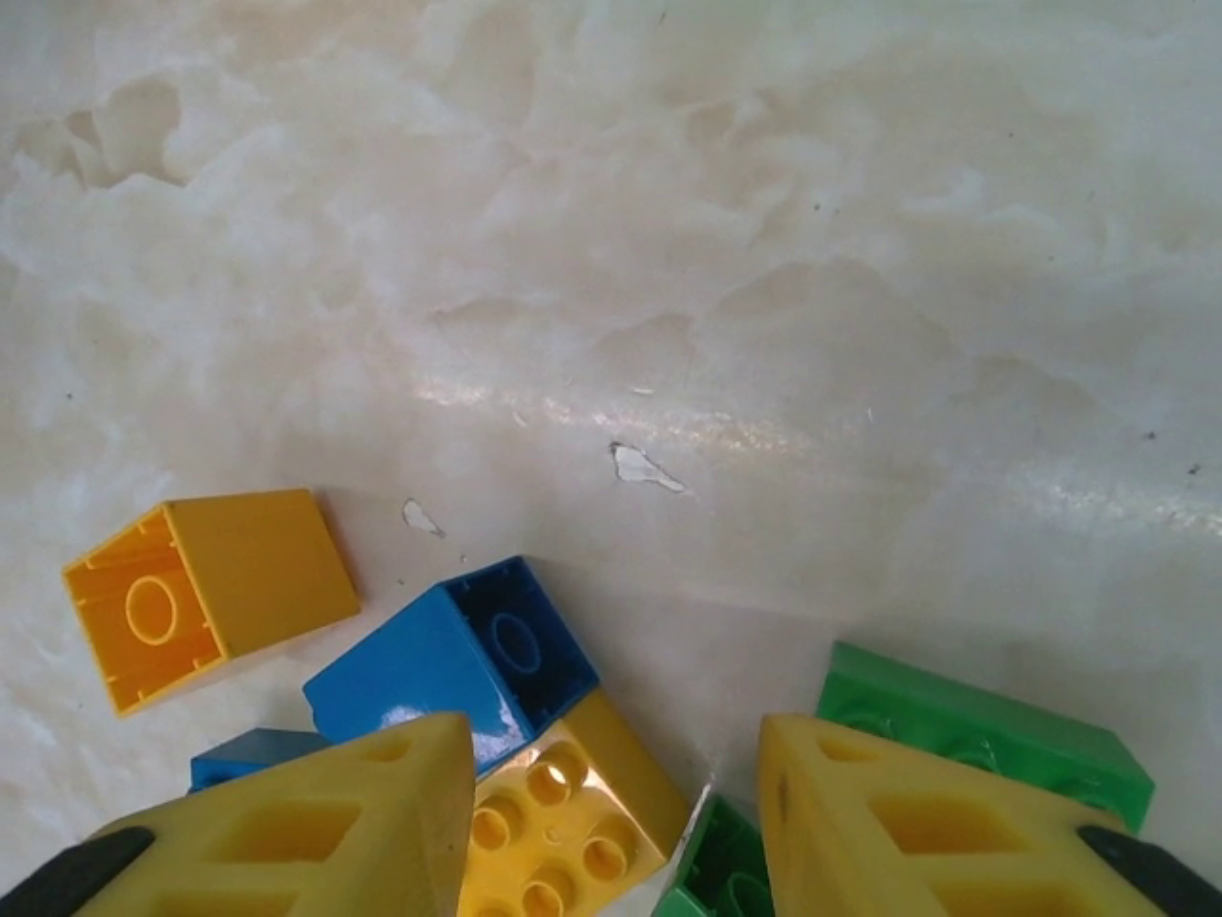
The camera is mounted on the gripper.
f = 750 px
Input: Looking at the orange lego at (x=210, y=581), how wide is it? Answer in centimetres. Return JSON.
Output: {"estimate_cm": 3.1}
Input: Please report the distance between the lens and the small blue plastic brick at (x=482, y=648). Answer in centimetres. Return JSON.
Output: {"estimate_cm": 12.9}
